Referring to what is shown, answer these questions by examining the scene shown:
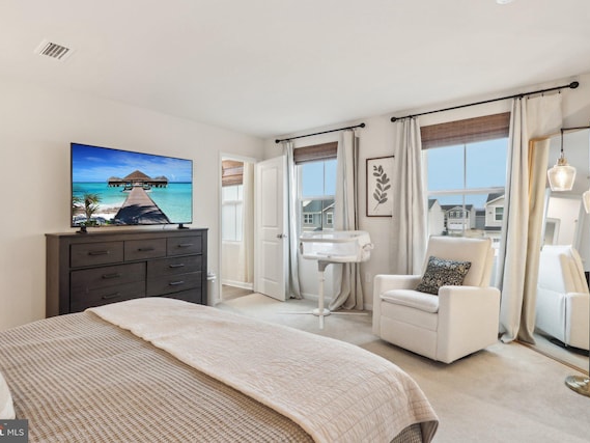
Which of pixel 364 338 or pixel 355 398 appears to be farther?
pixel 364 338

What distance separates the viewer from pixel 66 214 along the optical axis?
10.7ft

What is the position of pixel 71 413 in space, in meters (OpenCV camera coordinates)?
(-0.58, 0.50, 0.87)

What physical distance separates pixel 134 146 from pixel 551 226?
4180 millimetres

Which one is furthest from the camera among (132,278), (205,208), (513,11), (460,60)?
(205,208)

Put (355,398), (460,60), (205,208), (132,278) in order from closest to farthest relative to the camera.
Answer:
(355,398), (460,60), (132,278), (205,208)

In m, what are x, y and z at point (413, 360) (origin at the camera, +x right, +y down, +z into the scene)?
(0.95, 1.13, 2.78)

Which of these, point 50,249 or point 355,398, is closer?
point 355,398

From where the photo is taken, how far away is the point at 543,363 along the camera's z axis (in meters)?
2.74

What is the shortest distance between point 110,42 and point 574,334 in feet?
13.8

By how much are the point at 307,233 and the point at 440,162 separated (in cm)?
199

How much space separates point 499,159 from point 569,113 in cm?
66

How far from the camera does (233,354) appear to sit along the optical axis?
125 centimetres

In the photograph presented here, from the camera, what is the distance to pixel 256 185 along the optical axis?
5.27 metres

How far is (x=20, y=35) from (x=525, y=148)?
13.5 feet

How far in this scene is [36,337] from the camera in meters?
1.44

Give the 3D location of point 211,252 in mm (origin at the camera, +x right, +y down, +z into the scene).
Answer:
(-1128, 415, 4528)

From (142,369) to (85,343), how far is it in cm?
41

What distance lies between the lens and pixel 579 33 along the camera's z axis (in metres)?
2.31

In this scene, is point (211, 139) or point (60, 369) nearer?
point (60, 369)

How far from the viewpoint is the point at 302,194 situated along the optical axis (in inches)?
200

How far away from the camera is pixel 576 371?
2607mm

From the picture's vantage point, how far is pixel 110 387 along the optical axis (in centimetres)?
101
